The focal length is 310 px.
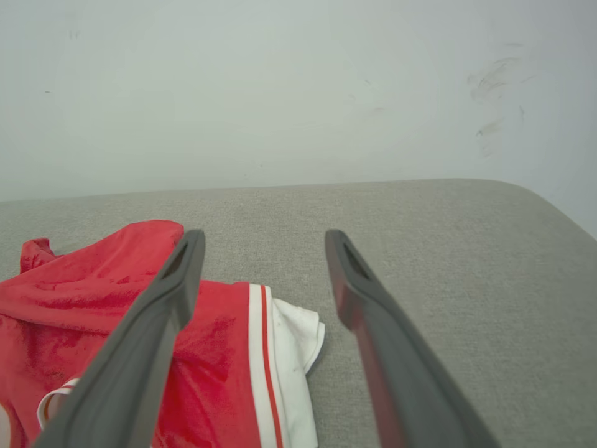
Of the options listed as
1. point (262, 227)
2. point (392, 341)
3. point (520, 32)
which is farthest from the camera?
point (520, 32)

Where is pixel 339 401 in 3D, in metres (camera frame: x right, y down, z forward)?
(0.030, 0.129, 0.225)

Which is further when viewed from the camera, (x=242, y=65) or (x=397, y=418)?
(x=242, y=65)

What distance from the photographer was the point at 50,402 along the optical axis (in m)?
0.172

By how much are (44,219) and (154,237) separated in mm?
263

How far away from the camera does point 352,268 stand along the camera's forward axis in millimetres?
93

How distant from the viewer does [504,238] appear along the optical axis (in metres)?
0.370

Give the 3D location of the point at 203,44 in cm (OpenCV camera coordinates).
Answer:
(-16.7, -31.7, 51.0)

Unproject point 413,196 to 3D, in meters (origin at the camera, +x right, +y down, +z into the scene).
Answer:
(0.159, -0.039, 0.447)

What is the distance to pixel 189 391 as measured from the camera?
21.4 centimetres

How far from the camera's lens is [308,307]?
28.5cm

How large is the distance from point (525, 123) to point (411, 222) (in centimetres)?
39.7

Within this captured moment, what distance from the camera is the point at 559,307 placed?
28.9cm

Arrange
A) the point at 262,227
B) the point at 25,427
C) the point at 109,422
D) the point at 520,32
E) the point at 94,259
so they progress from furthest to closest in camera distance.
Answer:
the point at 520,32 → the point at 262,227 → the point at 94,259 → the point at 25,427 → the point at 109,422

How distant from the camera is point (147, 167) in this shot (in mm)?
641

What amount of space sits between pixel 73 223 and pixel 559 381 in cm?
57.0

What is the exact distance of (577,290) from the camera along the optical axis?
306 mm

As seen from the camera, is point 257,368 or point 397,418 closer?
point 397,418

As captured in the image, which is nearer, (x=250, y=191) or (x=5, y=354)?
(x=5, y=354)

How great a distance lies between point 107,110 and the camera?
0.567 metres

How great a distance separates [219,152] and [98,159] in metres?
0.283

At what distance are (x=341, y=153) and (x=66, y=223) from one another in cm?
50.5

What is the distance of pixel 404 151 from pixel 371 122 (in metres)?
0.093
